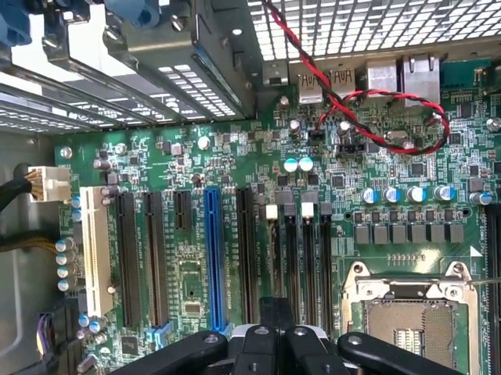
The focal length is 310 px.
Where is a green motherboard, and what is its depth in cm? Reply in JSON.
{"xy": [225, 219], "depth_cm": 20.1}
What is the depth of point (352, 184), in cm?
18.8
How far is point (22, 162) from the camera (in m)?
0.201
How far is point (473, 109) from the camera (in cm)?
17.6
